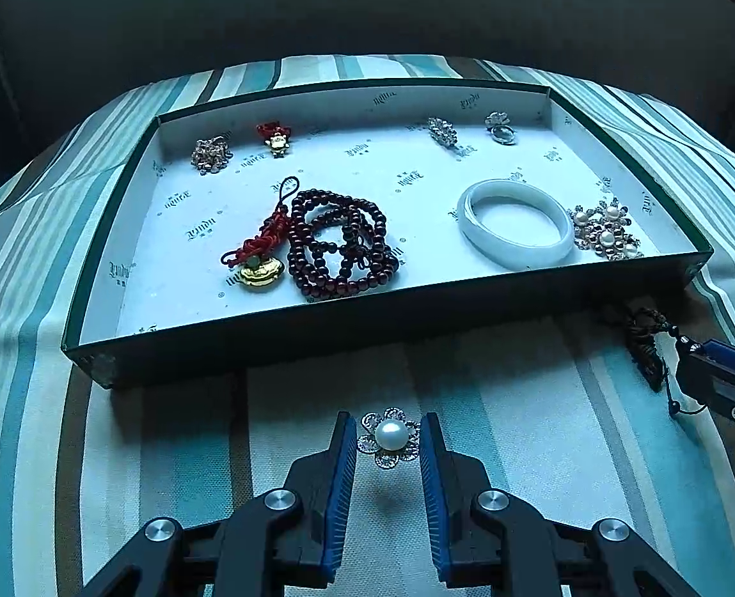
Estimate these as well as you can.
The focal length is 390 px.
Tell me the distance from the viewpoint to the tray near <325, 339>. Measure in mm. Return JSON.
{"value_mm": 153}

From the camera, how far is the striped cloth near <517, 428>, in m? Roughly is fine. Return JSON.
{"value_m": 0.14}

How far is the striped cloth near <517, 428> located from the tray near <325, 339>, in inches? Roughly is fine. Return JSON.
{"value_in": 3}

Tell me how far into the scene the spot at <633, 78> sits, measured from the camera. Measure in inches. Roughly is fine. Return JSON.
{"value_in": 24}

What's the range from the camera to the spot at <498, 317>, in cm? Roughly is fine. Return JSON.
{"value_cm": 17}

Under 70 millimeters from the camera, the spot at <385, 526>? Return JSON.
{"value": false}

